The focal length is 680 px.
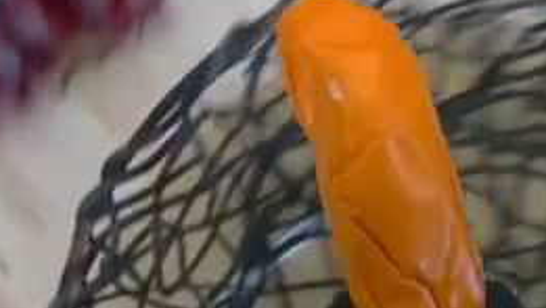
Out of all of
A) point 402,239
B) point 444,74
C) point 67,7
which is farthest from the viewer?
point 444,74

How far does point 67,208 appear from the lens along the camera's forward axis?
32.6cm

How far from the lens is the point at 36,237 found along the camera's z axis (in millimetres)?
326

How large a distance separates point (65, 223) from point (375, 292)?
268 mm

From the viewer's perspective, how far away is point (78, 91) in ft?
1.064

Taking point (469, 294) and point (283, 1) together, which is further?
point (283, 1)

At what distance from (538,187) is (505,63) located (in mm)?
60

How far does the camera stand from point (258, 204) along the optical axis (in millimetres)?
318

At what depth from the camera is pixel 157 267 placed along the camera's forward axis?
0.322 meters

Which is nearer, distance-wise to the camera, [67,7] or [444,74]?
[67,7]

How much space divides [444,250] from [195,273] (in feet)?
0.820

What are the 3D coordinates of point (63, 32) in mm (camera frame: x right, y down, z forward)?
(-84, -49, 287)

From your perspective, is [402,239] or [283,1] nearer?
[402,239]

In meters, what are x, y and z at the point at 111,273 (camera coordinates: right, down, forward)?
(-0.075, 0.057, 0.323)

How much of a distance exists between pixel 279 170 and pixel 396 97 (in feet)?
0.775

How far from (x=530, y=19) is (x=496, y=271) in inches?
4.68

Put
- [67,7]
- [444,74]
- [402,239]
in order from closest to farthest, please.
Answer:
1. [402,239]
2. [67,7]
3. [444,74]

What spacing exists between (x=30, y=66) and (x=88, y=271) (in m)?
0.097

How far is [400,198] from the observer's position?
0.081 m

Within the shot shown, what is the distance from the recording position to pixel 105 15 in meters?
0.284

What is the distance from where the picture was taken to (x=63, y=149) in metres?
0.325

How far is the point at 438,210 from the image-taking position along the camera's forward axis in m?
0.082

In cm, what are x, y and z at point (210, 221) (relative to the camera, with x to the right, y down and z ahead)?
(-2.9, 3.2, 32.0)
